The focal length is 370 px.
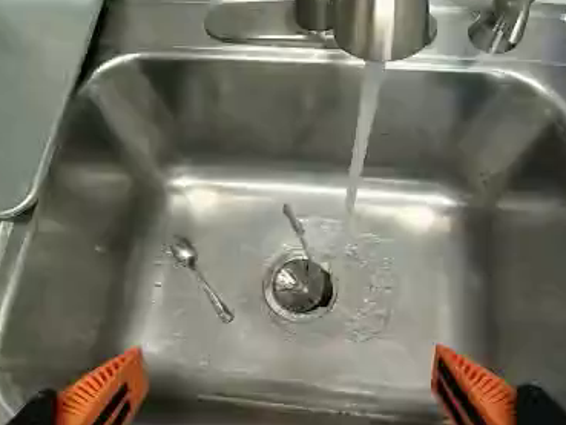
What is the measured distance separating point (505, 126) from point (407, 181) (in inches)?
5.54

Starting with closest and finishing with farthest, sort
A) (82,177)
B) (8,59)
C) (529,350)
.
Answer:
(529,350)
(82,177)
(8,59)

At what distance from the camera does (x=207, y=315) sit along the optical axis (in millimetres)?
521

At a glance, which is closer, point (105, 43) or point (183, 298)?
point (105, 43)

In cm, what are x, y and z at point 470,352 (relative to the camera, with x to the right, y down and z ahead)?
(23.8, 17.8, 43.9)

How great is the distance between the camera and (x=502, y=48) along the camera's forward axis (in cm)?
40.6

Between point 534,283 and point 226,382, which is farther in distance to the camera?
point 226,382

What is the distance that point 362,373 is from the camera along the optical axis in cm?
47.0

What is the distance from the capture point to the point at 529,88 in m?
0.393

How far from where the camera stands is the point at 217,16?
445 millimetres

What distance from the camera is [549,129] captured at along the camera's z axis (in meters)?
0.381

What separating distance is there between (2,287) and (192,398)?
0.267 m

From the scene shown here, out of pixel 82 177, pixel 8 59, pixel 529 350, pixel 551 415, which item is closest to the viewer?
pixel 551 415

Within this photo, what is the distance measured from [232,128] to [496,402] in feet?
1.473

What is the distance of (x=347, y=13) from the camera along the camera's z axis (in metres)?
0.209

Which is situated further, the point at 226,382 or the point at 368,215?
the point at 368,215

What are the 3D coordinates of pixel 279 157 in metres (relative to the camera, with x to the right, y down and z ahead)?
(-0.005, -0.076, 0.544)

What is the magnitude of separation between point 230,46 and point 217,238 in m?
0.259

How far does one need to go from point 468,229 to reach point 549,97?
0.593 feet

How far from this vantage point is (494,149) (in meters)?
0.441

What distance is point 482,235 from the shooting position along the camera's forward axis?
469 millimetres

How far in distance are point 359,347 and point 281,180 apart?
0.272 m

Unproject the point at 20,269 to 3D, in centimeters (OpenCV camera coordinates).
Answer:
(-24.4, 5.3, 33.4)
